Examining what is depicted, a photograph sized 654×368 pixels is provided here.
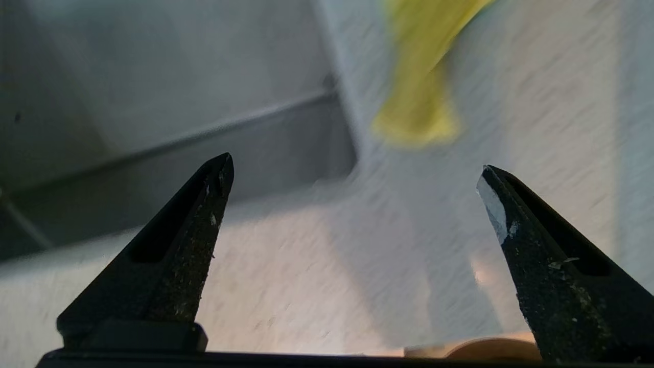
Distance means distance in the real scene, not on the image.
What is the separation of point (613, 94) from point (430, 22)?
7.6cm

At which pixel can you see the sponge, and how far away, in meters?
[416,102], 0.110 meters

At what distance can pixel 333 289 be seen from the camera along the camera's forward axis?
16.8 centimetres

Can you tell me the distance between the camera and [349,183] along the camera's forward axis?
0.482 feet

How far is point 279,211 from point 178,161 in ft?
0.880

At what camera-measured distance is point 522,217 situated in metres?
0.091

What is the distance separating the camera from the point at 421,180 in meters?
0.140

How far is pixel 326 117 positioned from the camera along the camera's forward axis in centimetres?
32.8

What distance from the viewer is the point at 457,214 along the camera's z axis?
145 millimetres

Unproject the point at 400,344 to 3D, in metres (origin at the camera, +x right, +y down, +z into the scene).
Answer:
(0.040, 0.089, 0.182)

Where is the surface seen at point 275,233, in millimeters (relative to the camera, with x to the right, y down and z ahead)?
(-25, 24, 157)

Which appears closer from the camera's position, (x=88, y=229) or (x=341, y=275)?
(x=341, y=275)

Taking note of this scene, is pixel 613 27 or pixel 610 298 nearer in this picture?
pixel 610 298

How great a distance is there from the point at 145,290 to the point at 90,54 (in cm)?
39.8

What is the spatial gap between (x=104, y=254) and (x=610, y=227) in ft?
0.808

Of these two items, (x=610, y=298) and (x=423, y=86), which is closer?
(x=610, y=298)

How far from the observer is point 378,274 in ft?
0.531

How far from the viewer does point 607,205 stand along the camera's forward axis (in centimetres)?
13.8
